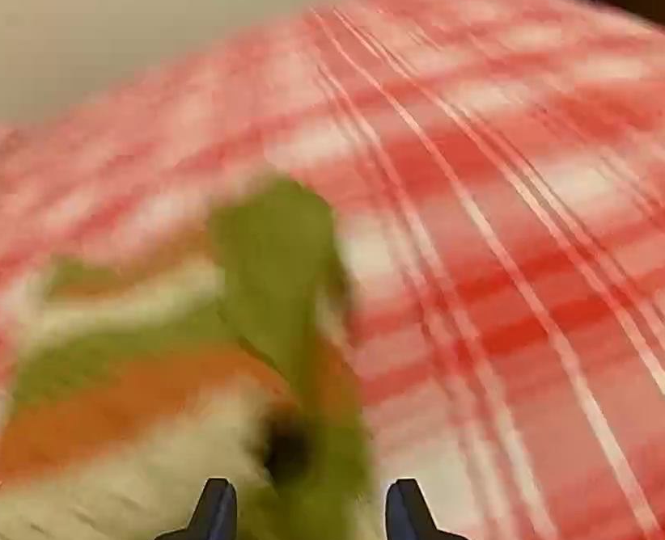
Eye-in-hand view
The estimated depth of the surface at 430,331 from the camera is 24cm.
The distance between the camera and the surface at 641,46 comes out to 46cm.
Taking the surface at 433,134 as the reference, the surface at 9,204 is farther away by 29cm.
